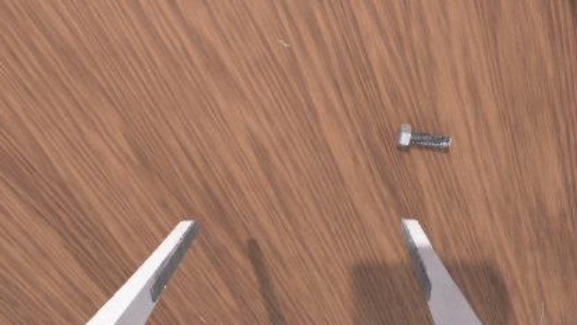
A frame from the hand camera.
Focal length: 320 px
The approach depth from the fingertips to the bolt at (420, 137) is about 3.9 centimetres.
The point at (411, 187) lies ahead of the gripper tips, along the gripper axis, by 4.7 centimetres.
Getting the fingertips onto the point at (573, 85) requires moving 12.2 centimetres to the right, 4.3 centimetres up and 4.6 centimetres forward.
